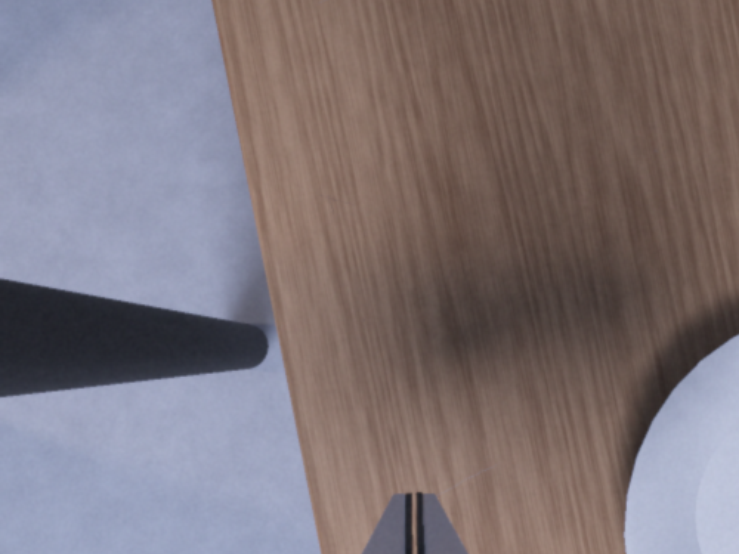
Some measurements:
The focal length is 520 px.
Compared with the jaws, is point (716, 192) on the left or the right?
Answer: Right
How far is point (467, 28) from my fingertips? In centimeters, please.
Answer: 16.8 cm
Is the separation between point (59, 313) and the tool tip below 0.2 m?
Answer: No
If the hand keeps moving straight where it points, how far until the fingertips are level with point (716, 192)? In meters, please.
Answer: 0.083 m
